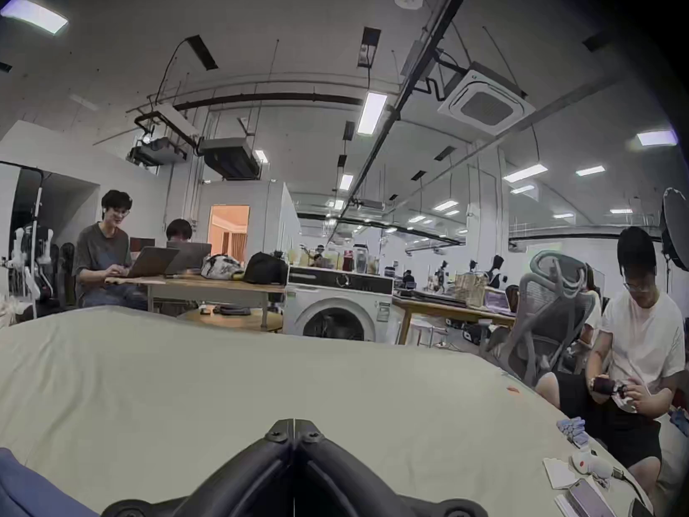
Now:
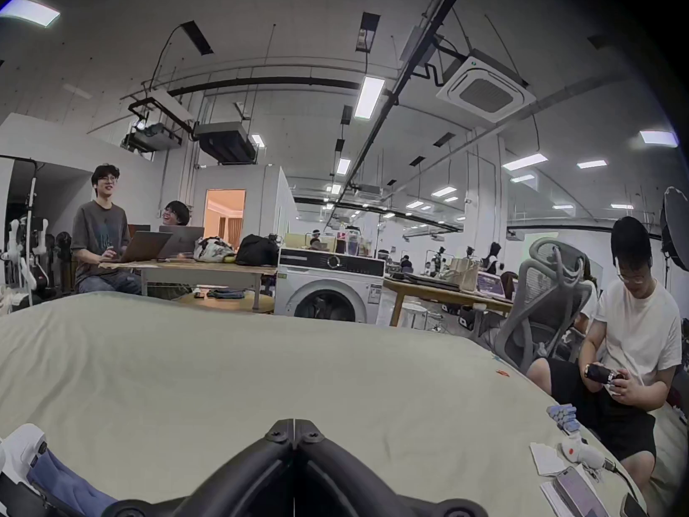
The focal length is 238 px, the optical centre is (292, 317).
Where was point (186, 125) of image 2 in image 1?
[191, 139]
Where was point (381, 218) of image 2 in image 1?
[383, 233]
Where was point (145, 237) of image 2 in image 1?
[152, 253]
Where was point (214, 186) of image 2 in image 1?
[218, 201]
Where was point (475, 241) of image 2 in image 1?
[478, 254]
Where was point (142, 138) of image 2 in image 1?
[147, 152]
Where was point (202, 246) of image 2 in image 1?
[210, 263]
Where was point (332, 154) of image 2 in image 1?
[335, 170]
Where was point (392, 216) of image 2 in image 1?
[394, 230]
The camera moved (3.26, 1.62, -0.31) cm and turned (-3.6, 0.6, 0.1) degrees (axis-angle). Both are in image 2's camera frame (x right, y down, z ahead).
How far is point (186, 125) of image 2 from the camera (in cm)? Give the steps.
Same point in image 1: (191, 139)
Lens distortion: too large to triangulate
Depth by eye: about 383.9 cm
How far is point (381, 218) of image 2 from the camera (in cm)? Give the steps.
Same point in image 1: (383, 233)
Lens distortion: too large to triangulate
Depth by eye: about 722.9 cm
